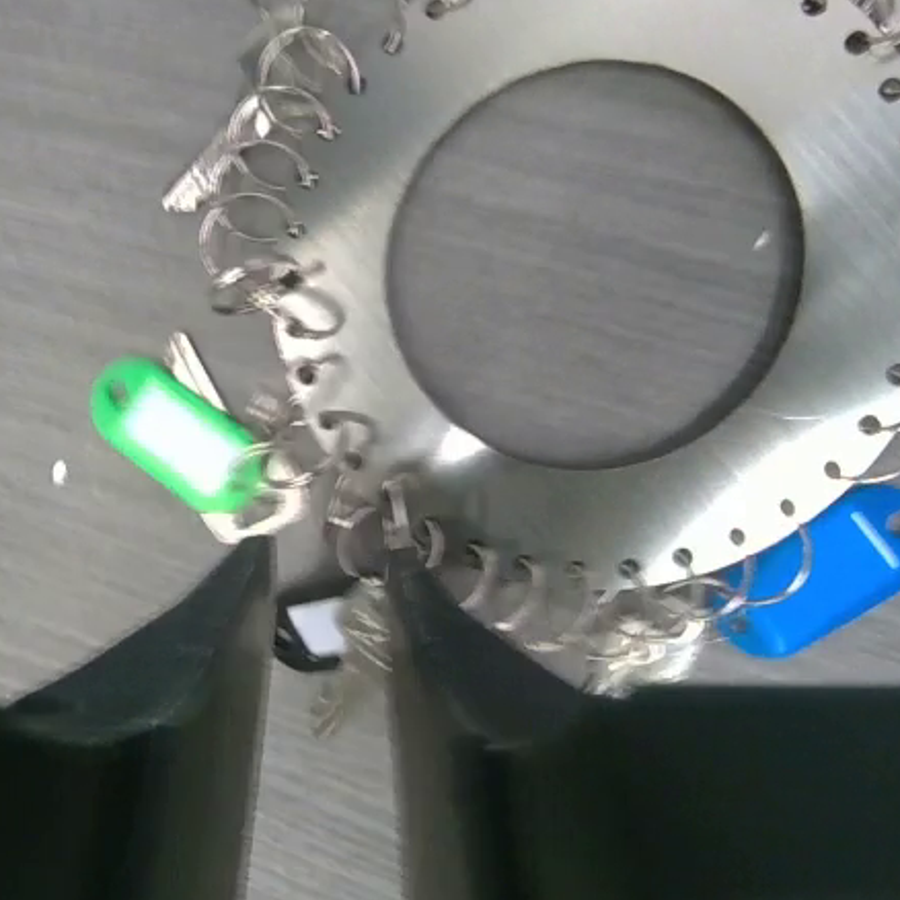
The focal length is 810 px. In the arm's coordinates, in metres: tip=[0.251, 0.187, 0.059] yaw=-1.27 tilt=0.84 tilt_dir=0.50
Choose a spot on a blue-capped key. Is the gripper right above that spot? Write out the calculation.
Blue-capped key: pixel (876, 543)
Where the gripper would land: (364, 536)
Offset right in the picture: about 0.110 m
Offset up in the picture: about 0.003 m
Picture right, in the arm's axes = (cos(yaw), sin(yaw)) = (cos(-1.27), sin(-1.27)) = (0.296, -0.955)
Picture up, in the arm's axes = (-sin(yaw), cos(yaw)) = (0.955, 0.296)
Move = offset right * picture right + offset up * picture up = 0.110 * (0.296, -0.955) + 0.003 * (0.955, 0.296) = (0.035, -0.104) m
Goal = tip + move = (0.251, 0.187) + (0.035, -0.104) = (0.286, 0.083) m
Distance to move = sqrt(0.035^2 + (-0.104)^2) = 0.110 m
Lined up (within 0.02 m)? 0.110 >= 0.02, so no
